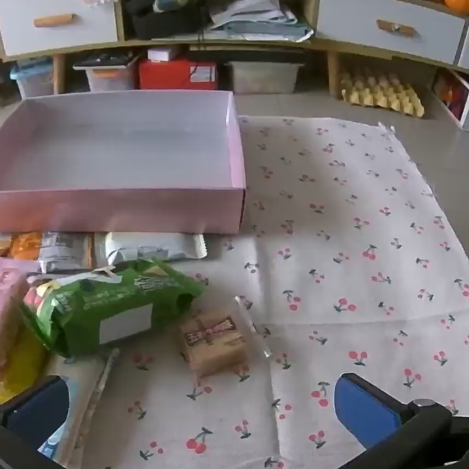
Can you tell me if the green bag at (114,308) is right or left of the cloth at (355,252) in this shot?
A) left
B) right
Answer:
A)
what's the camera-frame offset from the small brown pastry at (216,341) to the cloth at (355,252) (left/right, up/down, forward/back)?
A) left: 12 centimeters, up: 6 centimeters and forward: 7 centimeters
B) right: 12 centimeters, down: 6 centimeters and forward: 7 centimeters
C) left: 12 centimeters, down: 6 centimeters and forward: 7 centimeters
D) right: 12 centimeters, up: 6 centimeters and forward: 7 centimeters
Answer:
D)
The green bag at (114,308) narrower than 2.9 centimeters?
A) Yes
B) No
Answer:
B)
